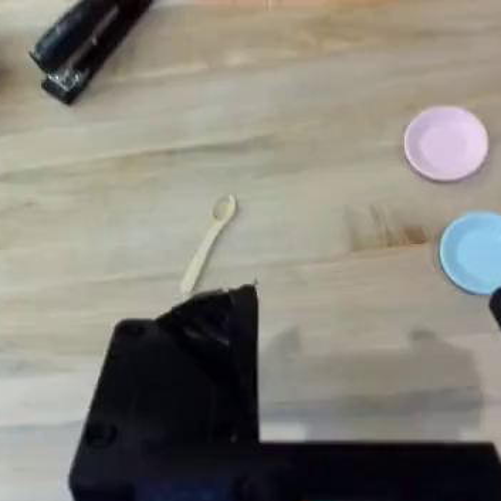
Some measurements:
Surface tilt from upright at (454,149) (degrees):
84
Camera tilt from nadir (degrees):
17
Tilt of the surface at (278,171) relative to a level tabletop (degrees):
0
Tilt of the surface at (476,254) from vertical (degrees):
89
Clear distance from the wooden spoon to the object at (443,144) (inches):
6.9
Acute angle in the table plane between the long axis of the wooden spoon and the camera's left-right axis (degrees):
62
